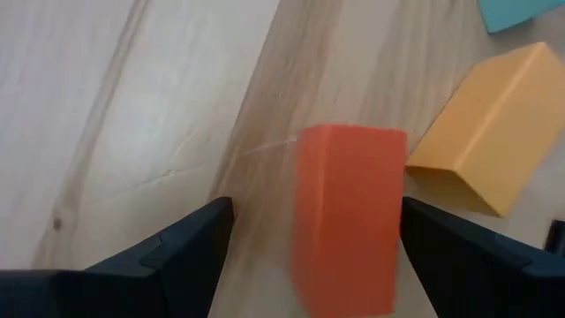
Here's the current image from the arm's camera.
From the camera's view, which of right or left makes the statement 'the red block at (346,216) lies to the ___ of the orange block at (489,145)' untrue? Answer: right
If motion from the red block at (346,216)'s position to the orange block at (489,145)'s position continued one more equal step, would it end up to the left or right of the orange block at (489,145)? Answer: right
